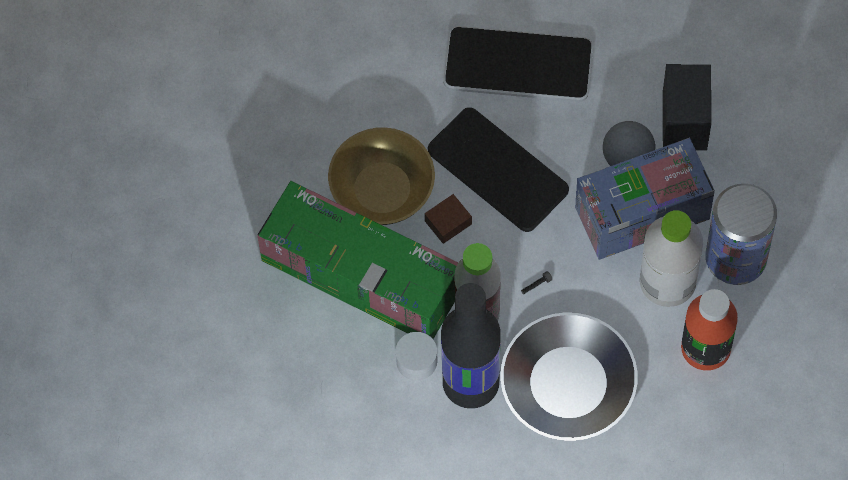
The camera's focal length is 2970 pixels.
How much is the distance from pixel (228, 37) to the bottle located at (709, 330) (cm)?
65 centimeters
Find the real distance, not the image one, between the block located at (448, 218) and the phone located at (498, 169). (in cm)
8 centimeters
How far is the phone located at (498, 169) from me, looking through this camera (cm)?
321 centimeters
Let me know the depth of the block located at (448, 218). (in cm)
317 centimeters
